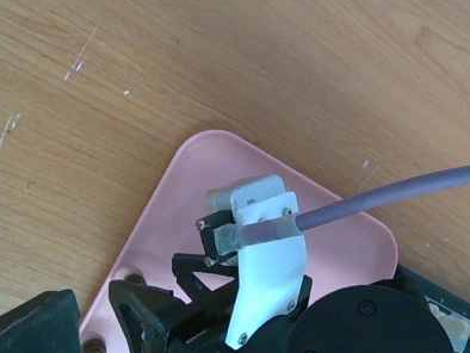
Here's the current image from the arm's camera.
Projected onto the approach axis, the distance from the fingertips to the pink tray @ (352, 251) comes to 10.3 in.
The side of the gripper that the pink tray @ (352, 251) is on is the right.
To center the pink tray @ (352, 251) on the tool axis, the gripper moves 2.0 in to the right and 7.0 in down.
